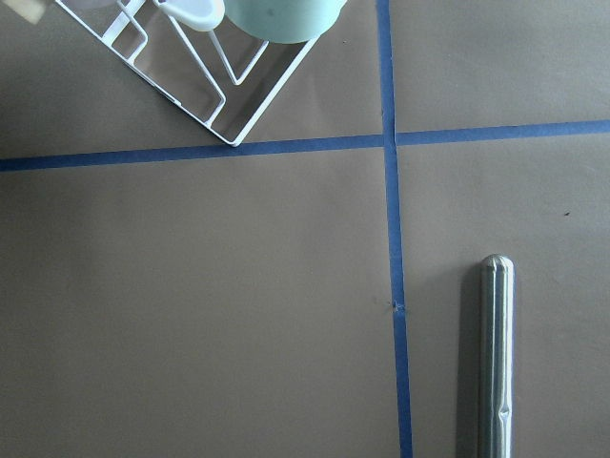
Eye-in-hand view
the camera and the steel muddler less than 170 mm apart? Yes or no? no
